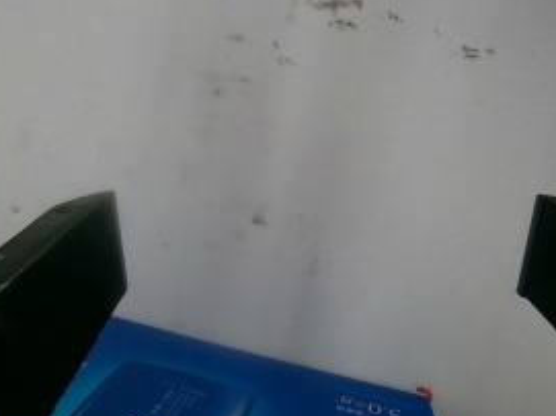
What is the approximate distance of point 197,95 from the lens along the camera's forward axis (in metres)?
0.25

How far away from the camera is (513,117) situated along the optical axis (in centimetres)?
23.0

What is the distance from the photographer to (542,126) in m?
0.23

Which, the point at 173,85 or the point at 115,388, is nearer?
the point at 115,388

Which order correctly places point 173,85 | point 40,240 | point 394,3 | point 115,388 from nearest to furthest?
point 40,240, point 115,388, point 394,3, point 173,85

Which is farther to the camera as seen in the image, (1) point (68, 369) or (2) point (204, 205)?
(2) point (204, 205)

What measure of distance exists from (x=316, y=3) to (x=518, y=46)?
107mm

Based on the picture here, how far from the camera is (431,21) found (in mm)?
230

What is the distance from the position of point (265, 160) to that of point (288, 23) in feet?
0.25

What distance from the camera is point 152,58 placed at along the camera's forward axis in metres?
0.25

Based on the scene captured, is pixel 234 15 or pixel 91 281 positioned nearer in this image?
pixel 91 281

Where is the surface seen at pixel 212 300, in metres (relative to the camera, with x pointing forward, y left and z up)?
(0.263, 0.039, -0.054)

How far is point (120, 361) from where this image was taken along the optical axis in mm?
224

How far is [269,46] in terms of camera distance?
24.3 cm

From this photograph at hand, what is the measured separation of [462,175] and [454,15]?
3.29 inches

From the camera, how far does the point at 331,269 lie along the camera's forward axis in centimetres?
25.1

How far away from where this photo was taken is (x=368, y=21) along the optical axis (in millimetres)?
235

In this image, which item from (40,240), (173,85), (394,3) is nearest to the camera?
(40,240)

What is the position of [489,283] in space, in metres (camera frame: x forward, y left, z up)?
(0.240, -0.114, -0.041)

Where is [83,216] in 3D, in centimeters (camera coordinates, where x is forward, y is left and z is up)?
(8.2, 3.6, -0.1)

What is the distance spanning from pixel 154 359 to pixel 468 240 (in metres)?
0.18

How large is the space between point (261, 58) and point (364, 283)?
138mm

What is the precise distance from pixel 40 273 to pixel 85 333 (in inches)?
0.73
